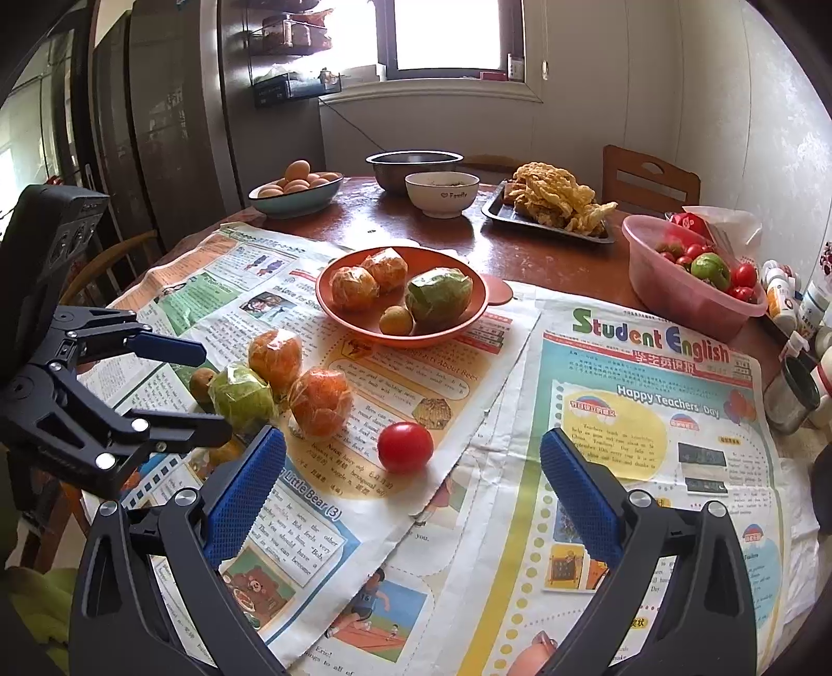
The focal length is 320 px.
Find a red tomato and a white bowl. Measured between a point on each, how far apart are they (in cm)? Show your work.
Red tomato: pixel (404, 446), depth ≈ 15.8 cm
White bowl: pixel (442, 194), depth ≈ 41.1 cm
Difference across the image ≈ 26.5 cm
Depth difference = 41.1 − 15.8 = 25.3 cm
Total distance = √(difference across the image² + depth difference²) = √(26.5² + 25.3²) = 36.6 cm
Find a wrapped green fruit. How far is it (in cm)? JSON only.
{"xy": [242, 398], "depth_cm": 16.5}
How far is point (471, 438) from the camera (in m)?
0.18
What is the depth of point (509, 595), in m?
0.11
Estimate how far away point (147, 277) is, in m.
0.38
